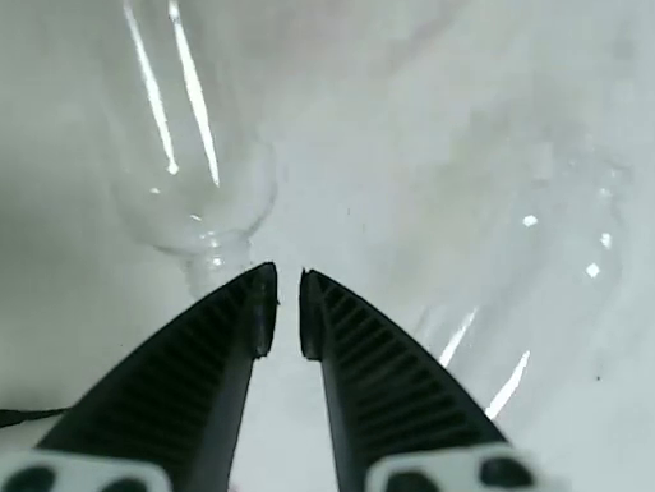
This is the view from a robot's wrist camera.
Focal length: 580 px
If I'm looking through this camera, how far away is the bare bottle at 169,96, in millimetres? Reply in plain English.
The bare bottle at 169,96 appears at a camera distance of 165 mm.
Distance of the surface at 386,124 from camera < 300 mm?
yep
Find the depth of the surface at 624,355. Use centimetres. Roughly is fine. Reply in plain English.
From the lens, the surface at 624,355 is about 21 cm away.
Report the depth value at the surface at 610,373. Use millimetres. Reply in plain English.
In camera coordinates, the surface at 610,373 has a depth of 211 mm.
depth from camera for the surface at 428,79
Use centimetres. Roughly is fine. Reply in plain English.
Looking through the camera, the surface at 428,79 is about 17 cm away.
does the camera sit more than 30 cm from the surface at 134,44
nope
